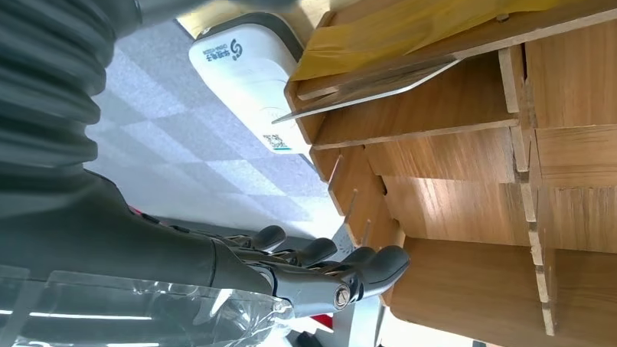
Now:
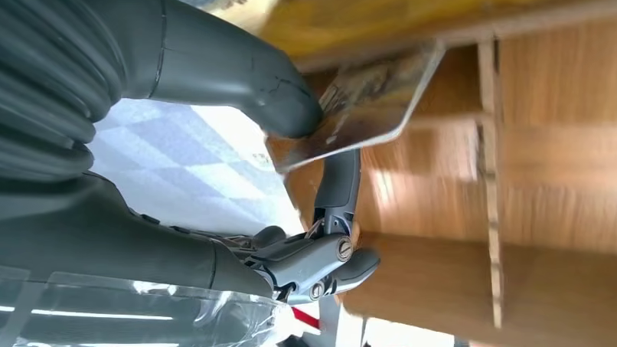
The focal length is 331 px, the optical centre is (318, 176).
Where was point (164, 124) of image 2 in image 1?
[187, 119]
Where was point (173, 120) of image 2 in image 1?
[196, 115]
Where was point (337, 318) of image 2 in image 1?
[351, 318]
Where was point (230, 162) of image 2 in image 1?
[249, 159]
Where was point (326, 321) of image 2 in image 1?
[340, 321]
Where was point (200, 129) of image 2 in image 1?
[221, 124]
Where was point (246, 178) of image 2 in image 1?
[266, 175]
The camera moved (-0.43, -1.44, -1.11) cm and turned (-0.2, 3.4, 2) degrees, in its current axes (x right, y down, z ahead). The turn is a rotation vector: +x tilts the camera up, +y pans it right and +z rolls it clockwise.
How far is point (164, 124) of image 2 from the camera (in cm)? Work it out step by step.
In image 1: (187, 119)
Lens distortion: small
Without the rotation = (187, 119) rotated by (0.2, -3.4, -2) degrees = (162, 121)
Shift in y = 121 - 124 = -3 px, too small to triangulate
Depth by eye ≈ 204.5 cm
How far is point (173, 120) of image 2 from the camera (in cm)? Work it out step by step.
In image 1: (196, 115)
Lens distortion: small
Without the rotation = (196, 115) rotated by (0.2, -3.4, -2) degrees = (171, 117)
Shift in y = 117 - 120 = -3 px, too small to triangulate
Depth by eye ≈ 197.5 cm
